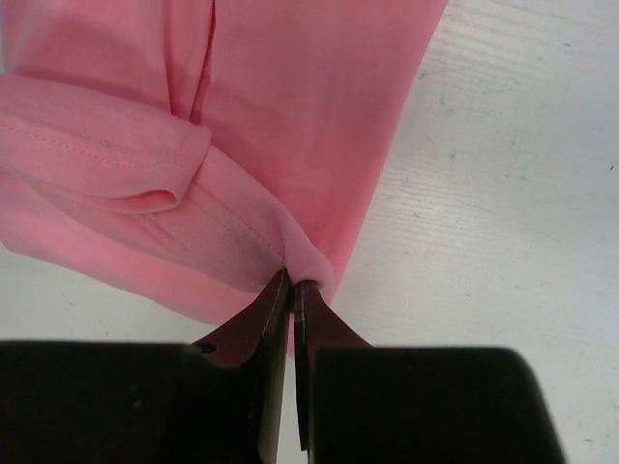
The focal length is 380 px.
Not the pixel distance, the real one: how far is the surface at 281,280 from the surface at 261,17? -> roughly 4.9 inches
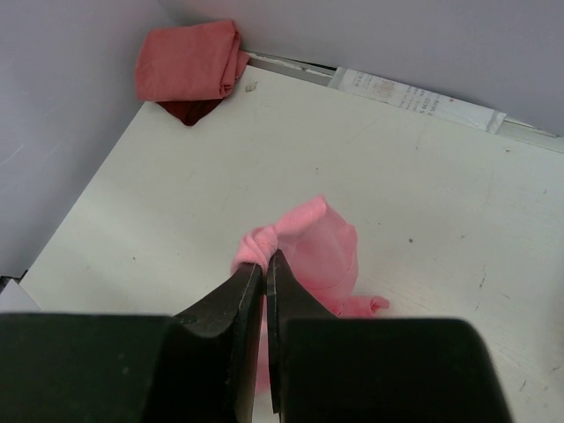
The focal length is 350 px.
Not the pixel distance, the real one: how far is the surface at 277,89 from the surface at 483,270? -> roughly 20.3 inches
